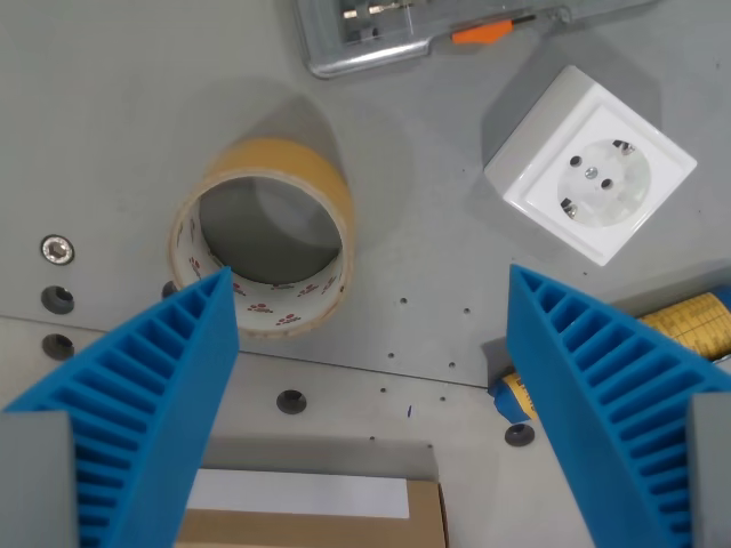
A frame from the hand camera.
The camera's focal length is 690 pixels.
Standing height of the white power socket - 2.0 inches
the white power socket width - 2.9 inches
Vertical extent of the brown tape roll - 2.1 inches
